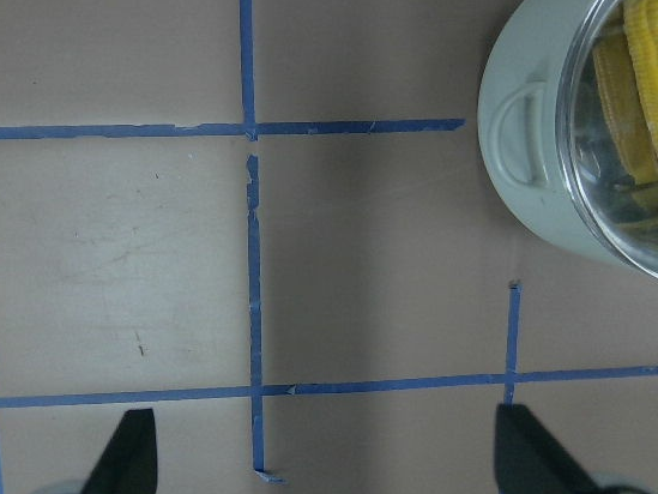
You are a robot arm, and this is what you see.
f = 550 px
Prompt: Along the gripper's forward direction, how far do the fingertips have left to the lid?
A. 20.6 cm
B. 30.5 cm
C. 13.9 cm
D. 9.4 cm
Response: B

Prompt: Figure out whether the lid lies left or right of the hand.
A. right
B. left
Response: A

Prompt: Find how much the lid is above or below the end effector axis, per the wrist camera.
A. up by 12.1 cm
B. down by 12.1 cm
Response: A

